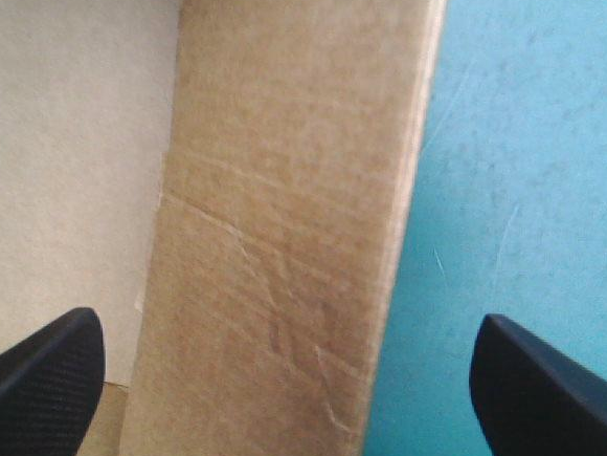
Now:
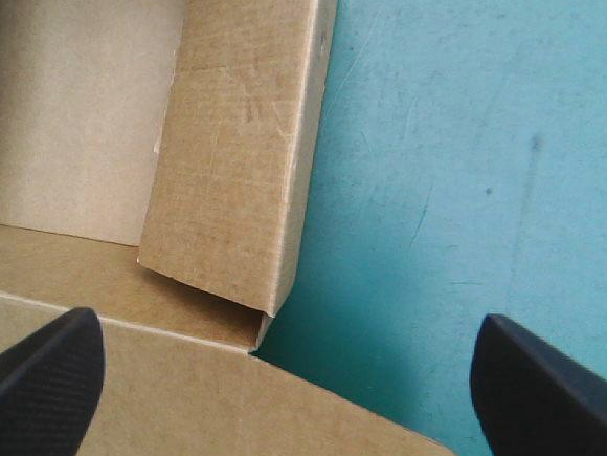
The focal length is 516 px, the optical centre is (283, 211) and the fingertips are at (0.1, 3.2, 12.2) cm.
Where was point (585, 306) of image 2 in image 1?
out of view
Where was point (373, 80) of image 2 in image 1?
[454, 173]
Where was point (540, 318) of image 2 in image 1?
out of view
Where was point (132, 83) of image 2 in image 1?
[101, 161]
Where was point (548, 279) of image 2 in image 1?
out of view
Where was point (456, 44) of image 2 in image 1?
[590, 123]
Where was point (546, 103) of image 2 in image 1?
out of view
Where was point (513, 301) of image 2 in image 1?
out of view
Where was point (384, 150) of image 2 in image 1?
[465, 278]
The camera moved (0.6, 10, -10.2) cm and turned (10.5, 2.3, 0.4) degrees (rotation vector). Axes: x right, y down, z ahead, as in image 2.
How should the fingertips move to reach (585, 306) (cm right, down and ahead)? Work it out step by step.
In image 1: out of view, so can't triangulate
Depth by eye ~ 29.0 cm
Right of the camera ~ 16.8 cm
Down from the camera ~ 5.3 cm
From the fingertips = (right, down, depth) - fingertips = (16.8, 5.3, 29.0) - (0.1, 3.2, 12.2) = (16.7, 2.1, 16.8) cm
Would closing now pinch that exact spot? no
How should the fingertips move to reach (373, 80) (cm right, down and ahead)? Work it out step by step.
In image 1: (454, 173)
Lens distortion: small
Corrected for the turn = (454, 173) rotated by (-10.5, -2.3, -0.4) degrees = (432, 267)
Disparity in y = 267 - 80 = 187 px
Pixels from centre = 267 - 211 = 56 px
Depth = (focal length * move down - pixels from centre * move ahead) / disparity = (516 * 10 - 56 * (-10.2)) / 187 = (5160 - (-571.2)) / 187 = 5731.2 / 187 = 30.6 cm
Right of the camera = (x - centre x) * depth / focal length = (373 - 283) * 30.6 / 516 = 5.3 cm
Down from the camera = (y - centre y) * depth / focal length = (80 - 211) * 30.6 / 516 = -7.8 cm
From the fingertips = (right, down, depth) - fingertips = (5.3, -7.8, 30.6) - (0.1, 3.2, 12.2) = (5.2, -11.0, 18.4) cm
Would closing now pinch that exact spot? no
